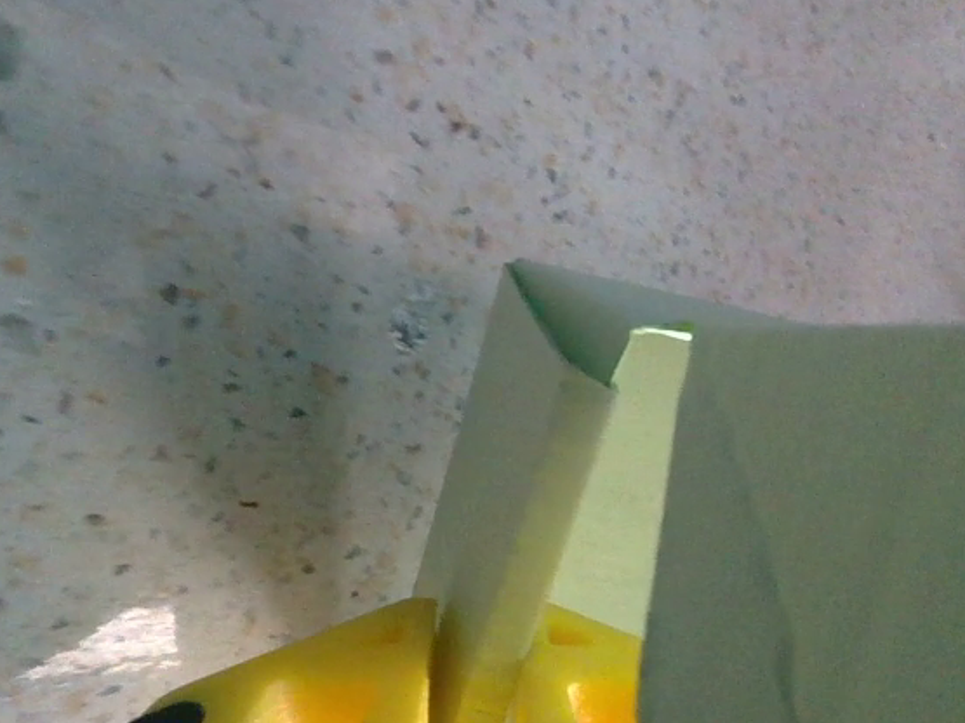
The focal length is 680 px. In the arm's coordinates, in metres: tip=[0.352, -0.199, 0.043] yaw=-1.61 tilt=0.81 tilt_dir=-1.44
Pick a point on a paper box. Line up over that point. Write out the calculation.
Paper box: at (515, 492)
Where the gripper would land: (336, 543)
Error right in the picture ≈ -0.006 m (measured in the arm's xy plane; from this camera angle, the point appears right of the landing spot)
Error up in the picture ≈ 0.030 m
Picture right, in the arm's axes = (cos(yaw), sin(yaw)) = (cos(-1.61), sin(-1.61)) = (-0.039, -0.999)
Picture up, in the arm's axes = (-sin(yaw), cos(yaw)) = (0.999, -0.039)
Move = error right × picture right + error up × picture up = -0.006 × (-0.039, -0.999) + 0.030 × (0.999, -0.039) = (0.030, 0.005) m
Goal = tip + move = (0.352, -0.199) + (0.030, 0.005) = (0.382, -0.194) m
Distance to move = √(0.030² + 0.005²) = 0.030 m
Lined up before the move (within 0.02 m)? 0.030 ≥ 0.02, so no
